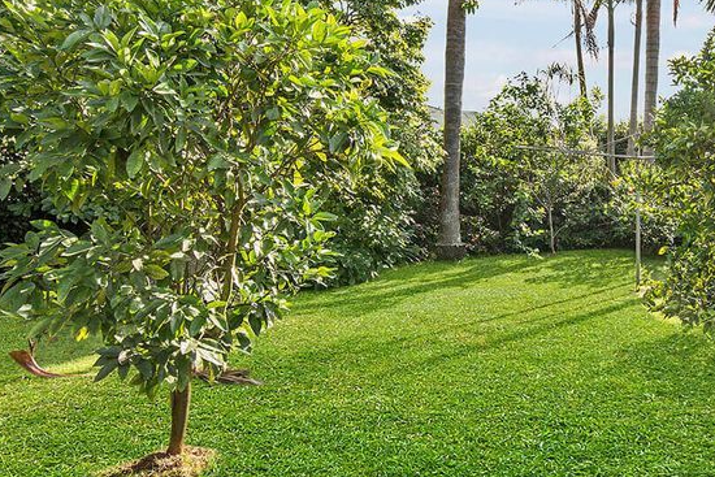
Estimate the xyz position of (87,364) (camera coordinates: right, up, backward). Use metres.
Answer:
(-1.99, -0.93, -6.85)

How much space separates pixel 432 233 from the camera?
13.6 m

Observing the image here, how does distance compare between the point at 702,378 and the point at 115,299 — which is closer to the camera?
the point at 115,299

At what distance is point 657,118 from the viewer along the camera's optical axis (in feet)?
19.9

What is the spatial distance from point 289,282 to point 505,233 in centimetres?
997

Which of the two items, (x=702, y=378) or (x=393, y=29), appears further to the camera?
(x=393, y=29)

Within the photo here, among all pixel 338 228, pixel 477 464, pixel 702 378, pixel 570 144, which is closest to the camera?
pixel 477 464

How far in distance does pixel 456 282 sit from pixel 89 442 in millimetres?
6029

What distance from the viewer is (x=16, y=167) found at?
3.59m

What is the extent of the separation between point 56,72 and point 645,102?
15.3m

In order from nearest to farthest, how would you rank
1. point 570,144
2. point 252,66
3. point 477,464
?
point 252,66
point 477,464
point 570,144

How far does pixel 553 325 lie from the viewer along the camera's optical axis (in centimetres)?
742

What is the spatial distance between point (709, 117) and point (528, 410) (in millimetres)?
2460

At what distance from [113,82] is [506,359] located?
393 cm

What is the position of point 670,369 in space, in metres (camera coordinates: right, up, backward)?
(2.28, -0.97, -5.74)

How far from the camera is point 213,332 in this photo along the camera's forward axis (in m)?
4.08

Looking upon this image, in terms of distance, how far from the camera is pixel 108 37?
10.7 ft

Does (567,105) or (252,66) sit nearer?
(252,66)

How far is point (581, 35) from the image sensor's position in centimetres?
2168

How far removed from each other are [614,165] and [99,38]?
12.7 metres

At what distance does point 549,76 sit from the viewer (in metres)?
22.5

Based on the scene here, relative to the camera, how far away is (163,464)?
4.42m

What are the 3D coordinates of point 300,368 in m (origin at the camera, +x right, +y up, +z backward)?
(-0.37, -0.94, -6.27)
